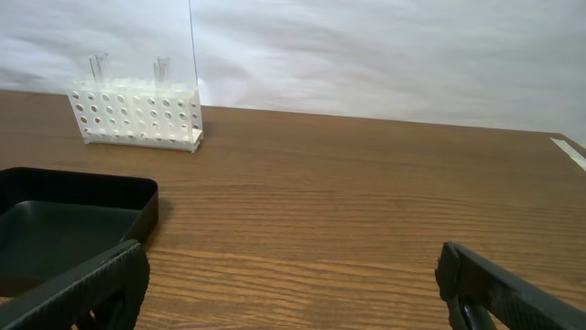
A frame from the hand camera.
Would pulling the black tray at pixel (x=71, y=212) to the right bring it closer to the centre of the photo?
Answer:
yes
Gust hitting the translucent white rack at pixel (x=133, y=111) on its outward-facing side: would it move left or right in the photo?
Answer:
right
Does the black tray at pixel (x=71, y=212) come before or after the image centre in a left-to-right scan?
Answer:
before
